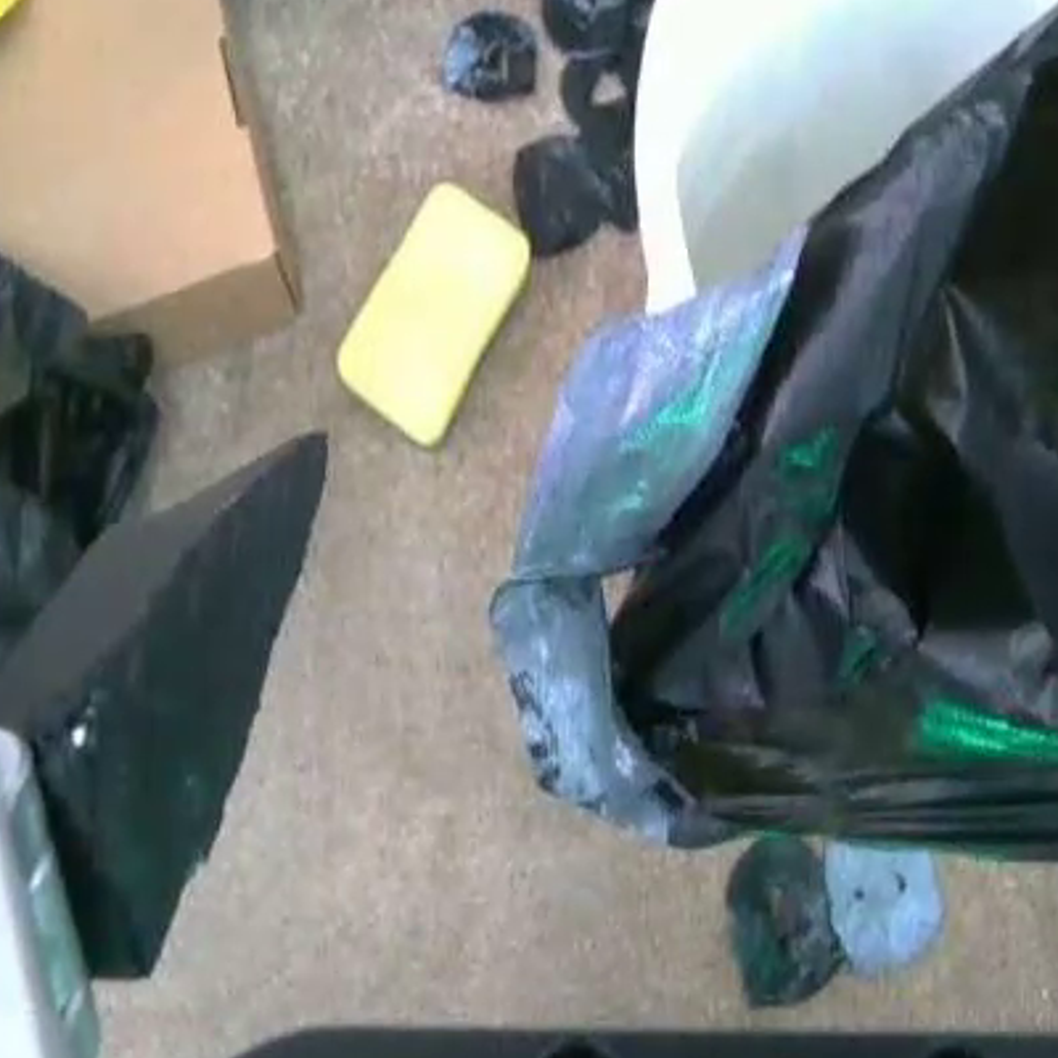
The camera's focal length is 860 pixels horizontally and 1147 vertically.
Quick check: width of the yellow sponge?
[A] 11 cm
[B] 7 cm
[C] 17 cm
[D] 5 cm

[B]

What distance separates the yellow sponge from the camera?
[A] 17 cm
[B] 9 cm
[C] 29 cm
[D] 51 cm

[D]

